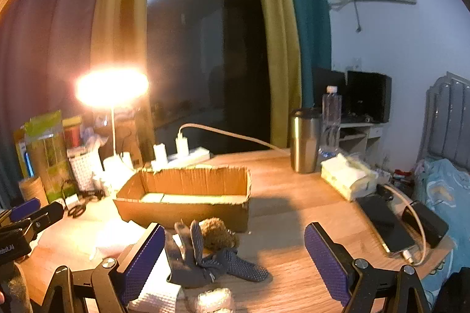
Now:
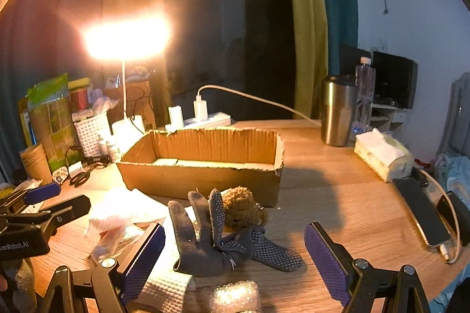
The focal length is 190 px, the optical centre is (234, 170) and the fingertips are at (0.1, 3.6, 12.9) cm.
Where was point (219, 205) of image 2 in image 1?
[198, 233]
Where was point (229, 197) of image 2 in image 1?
[206, 226]
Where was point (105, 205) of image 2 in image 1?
[105, 234]
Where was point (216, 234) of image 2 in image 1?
[197, 255]
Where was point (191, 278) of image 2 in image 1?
[181, 288]
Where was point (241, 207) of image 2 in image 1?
[215, 233]
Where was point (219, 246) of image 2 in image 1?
[200, 264]
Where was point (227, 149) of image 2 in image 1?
[206, 184]
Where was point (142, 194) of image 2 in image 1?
[137, 225]
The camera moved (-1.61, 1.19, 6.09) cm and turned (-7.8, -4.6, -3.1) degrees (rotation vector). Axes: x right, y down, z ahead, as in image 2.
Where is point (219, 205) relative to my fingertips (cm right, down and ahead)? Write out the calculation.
In image 1: (198, 233)
Lens distortion: small
Without the rotation = (198, 233) rotated by (7.8, 4.6, 3.1) degrees = (212, 203)
Disparity in x = 212 - 219 = -7 px, too small to triangulate
Depth by eye ~ 17.9 cm
Right of the camera = (x - centre x) * depth / focal length = (219 - 234) * 17.9 / 190 = -1.4 cm
Down from the camera = (y - centre y) * depth / focal length = (205 - 170) * 17.9 / 190 = 3.3 cm
Offset = (right, down, depth) - fingertips = (-1.4, 3.3, 17.9) - (0.1, 3.6, 12.9) = (-1.5, -0.3, 5.0) cm
Between the fingers? no
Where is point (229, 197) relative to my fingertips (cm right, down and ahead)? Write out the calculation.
In image 1: (206, 226)
Lens distortion: small
Without the rotation = (206, 226) rotated by (7.8, 4.6, 3.1) degrees = (220, 197)
Disparity in x = 220 - 229 = -9 px, too small to triangulate
Depth by eye ~ 19.0 cm
Right of the camera = (x - centre x) * depth / focal length = (229 - 234) * 19.0 / 190 = -0.5 cm
Down from the camera = (y - centre y) * depth / focal length = (197 - 170) * 19.0 / 190 = 2.7 cm
Offset = (right, down, depth) - fingertips = (-0.5, 2.7, 19.0) - (0.1, 3.6, 12.9) = (-0.6, -0.9, 6.1) cm
Between the fingers? no
